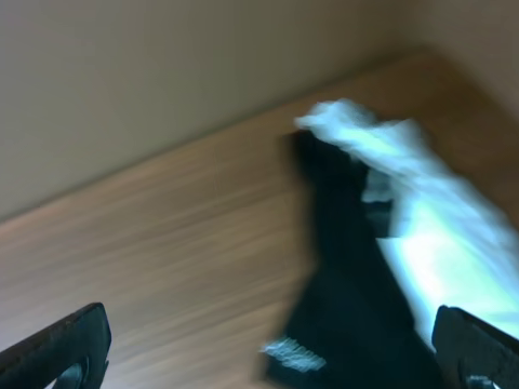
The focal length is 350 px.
As seen in the picture, which way should the gripper move horizontally to close the gap between itself and the black garment near (350, 324)?
=> Right
Along the horizontal axis of the image, is the limp white garment near (458, 258) left or right of the black garment near (350, 324)?
=> Right
Which direction in the image, down or up, should the limp white garment near (458, 258) be moved toward the black garment near (350, 324)?
=> Down
Hey, can you tell me whether the gripper is to the left of the small white logo? True or false?
=> True
Judging by the image, which way, down or up, should the limp white garment near (458, 258) go to reach the small white logo?
=> Down
Would advancing the gripper 80 millimetres along its pointing direction carry the fingertips beyond the point level with the black garment near (350, 324)? True or false?
=> False
